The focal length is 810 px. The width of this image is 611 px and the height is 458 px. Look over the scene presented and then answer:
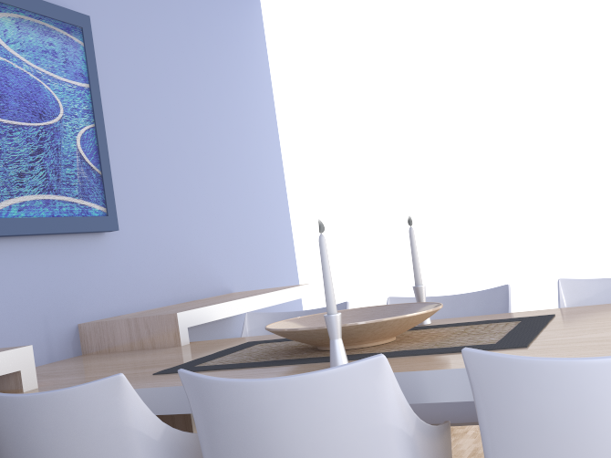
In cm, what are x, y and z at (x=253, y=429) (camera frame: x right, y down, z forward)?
(-10, 38, 150)

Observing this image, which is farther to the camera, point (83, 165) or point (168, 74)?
point (168, 74)

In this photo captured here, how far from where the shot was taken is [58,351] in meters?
2.98

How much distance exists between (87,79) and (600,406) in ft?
8.44

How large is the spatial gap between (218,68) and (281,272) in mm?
1259

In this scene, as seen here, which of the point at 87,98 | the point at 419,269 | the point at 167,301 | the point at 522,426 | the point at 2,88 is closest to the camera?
the point at 522,426

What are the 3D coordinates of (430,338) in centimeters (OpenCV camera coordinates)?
(33, 29, 216)

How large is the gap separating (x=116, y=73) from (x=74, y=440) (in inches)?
88.6

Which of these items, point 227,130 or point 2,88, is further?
point 227,130

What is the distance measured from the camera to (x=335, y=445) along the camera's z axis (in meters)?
1.46

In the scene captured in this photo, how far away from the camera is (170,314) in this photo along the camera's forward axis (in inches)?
116

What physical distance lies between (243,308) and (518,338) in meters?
1.66

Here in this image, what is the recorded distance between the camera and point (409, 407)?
1519 millimetres

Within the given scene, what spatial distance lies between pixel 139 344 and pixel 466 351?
185cm

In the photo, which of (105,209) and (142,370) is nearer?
(142,370)

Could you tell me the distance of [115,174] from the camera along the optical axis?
3.47m

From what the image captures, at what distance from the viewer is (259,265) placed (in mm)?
4625

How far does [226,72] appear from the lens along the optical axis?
181 inches

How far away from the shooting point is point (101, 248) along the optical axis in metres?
3.31

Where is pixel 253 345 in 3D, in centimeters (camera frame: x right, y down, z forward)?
(-17, 37, 258)

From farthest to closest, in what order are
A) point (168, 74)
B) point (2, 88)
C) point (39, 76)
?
1. point (168, 74)
2. point (39, 76)
3. point (2, 88)

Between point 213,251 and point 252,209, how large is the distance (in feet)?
1.82

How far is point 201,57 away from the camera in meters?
4.35
